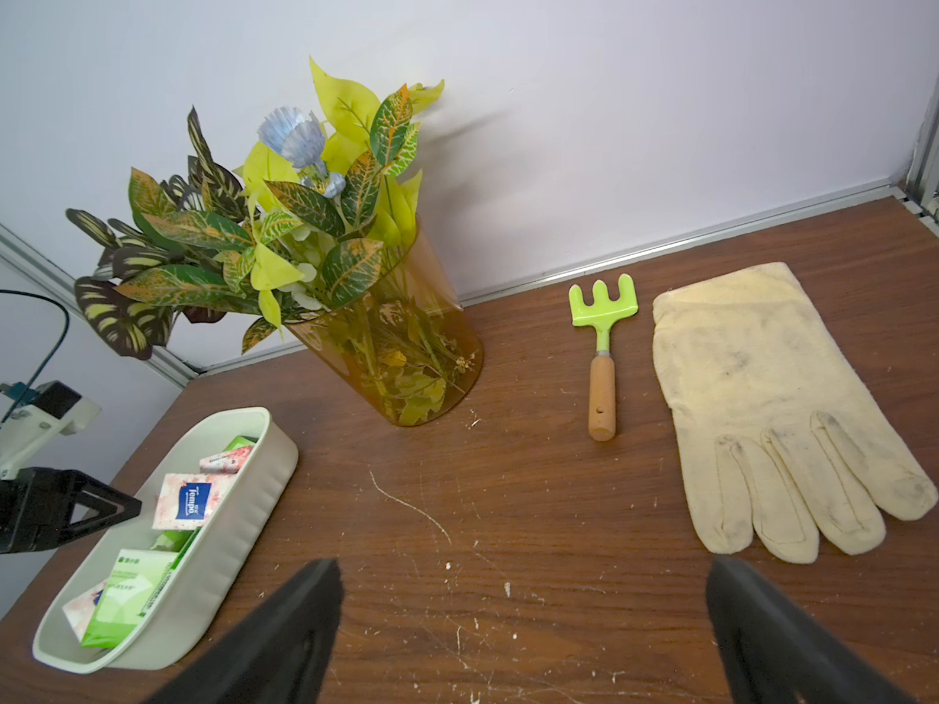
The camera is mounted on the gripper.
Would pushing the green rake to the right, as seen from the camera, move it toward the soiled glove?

yes

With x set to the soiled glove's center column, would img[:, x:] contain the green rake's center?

no

